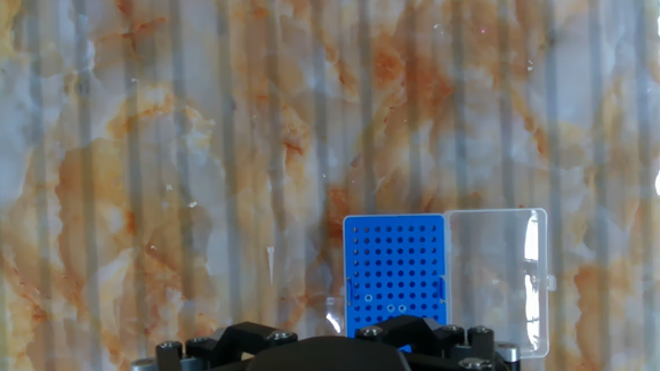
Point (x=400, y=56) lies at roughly 45 cm from the camera.
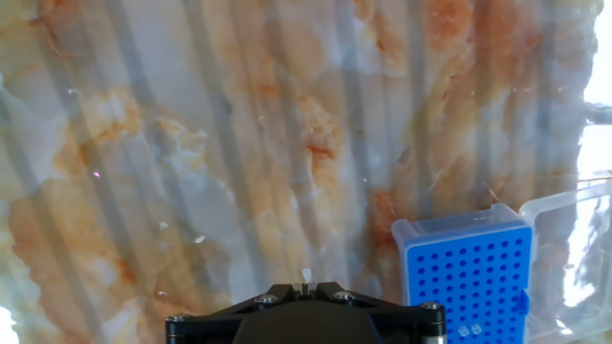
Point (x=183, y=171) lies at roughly 27 cm from the camera.
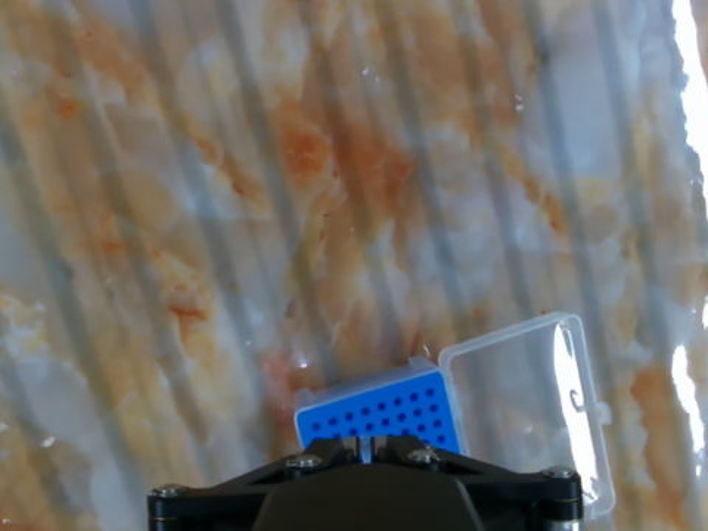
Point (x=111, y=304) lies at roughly 36 cm from the camera.
